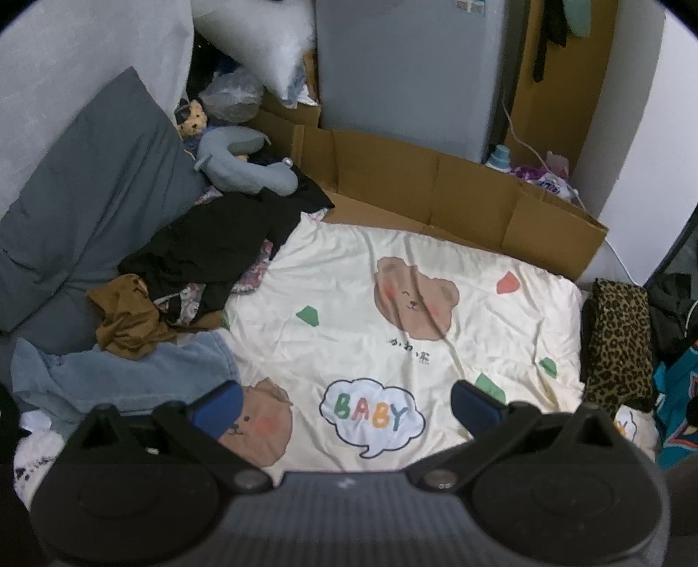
The estimated depth of the grey U-shaped neck cushion seen at x=244, y=165 from the camera is 0.71 metres.
The light blue denim garment seen at x=122, y=374 lies at roughly 0.49 metres from the camera.
The z-distance from the camera to the crumpled black garment seen at x=218, y=244 is 0.66 metres.
From where the picture was taken, the bunched mustard-brown garment seen at x=124, y=318 is about 0.49 metres away.
Seen from the camera, of the large grey pillow seen at x=87, y=191 and the flattened brown cardboard sheet seen at x=436, y=187 the further one is the flattened brown cardboard sheet.
The actual distance between the light blue denim garment seen at x=122, y=374 and the large grey pillow seen at x=87, y=191 is close to 0.40 metres.
